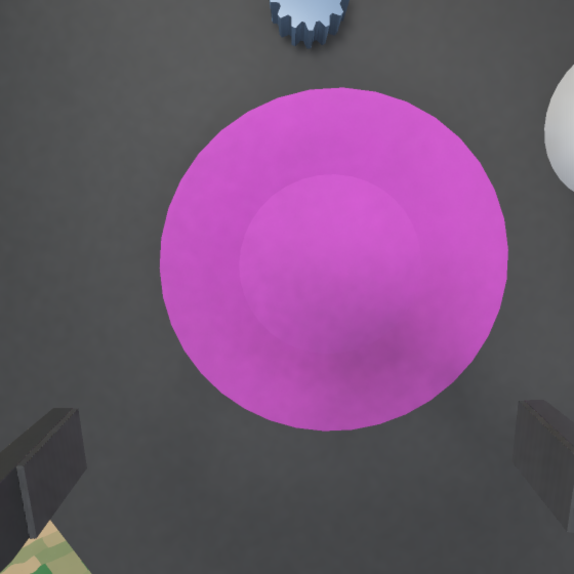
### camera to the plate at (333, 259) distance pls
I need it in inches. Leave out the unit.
8.8

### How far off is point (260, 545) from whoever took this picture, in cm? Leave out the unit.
26.5

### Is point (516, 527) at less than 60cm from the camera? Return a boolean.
True

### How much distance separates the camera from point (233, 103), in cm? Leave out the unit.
21.1

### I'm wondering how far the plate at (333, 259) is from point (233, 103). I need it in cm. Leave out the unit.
9.0

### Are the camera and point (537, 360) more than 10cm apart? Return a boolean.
True

